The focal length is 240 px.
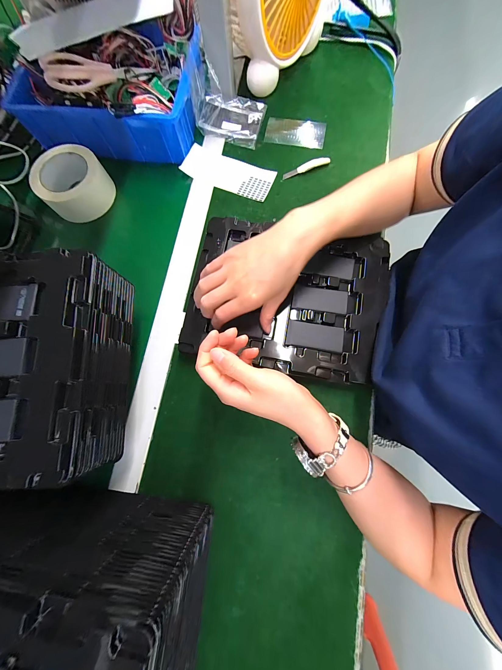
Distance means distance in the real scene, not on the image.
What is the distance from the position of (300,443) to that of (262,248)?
0.726 feet

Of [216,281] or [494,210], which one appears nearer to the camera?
[494,210]

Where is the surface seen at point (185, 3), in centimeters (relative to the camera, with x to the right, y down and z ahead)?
(-10.1, -50.8, 37.2)

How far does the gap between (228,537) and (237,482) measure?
63 millimetres

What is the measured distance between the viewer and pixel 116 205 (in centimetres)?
43.7

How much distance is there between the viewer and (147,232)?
0.473 meters

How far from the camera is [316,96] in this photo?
45.7 cm

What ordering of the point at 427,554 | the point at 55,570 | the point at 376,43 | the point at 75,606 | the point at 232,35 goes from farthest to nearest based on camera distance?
1. the point at 376,43
2. the point at 232,35
3. the point at 427,554
4. the point at 55,570
5. the point at 75,606

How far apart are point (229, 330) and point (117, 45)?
509 millimetres

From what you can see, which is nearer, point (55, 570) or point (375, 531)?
point (55, 570)

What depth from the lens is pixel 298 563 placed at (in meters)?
0.303

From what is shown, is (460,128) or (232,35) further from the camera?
(232,35)

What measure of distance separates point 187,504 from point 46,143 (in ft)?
2.105

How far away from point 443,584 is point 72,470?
0.368 m

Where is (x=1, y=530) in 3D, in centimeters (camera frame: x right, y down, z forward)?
(-23.4, 18.3, 22.6)

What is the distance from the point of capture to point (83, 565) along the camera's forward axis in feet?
0.655

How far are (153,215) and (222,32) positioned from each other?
0.303m

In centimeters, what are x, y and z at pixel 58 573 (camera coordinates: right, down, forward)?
(-15.0, 18.6, 18.9)

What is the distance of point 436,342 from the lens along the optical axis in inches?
9.10

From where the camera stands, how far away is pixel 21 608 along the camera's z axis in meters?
0.164

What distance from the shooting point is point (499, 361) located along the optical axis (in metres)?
0.184

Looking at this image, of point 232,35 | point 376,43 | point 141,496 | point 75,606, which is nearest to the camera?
point 75,606

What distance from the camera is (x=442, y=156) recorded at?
0.902ft
